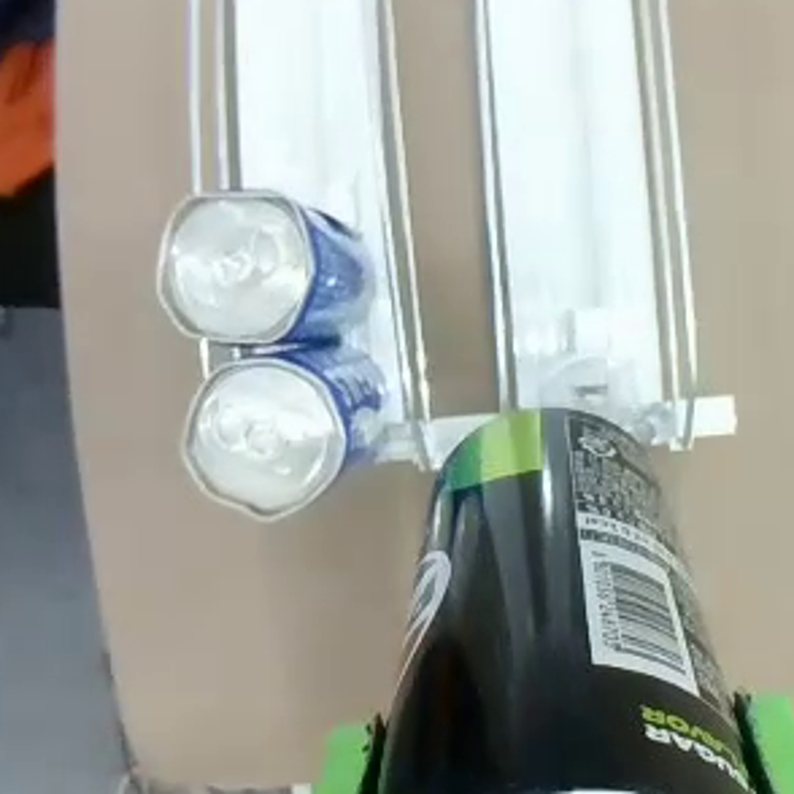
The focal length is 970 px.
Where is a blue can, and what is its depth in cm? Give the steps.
Position in the image: (279, 422)
Endpoints: (283, 352), (283, 514)
Size in pixels = 514 − 352 = 162 px
Real size ≈ 5.0 cm
Depth = focal length × real size ÷ size in pixels = 970 × 5.0 ÷ 162 = 29.9 cm
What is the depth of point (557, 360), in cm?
42.7
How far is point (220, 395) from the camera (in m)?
0.293
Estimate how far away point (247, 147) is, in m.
0.410
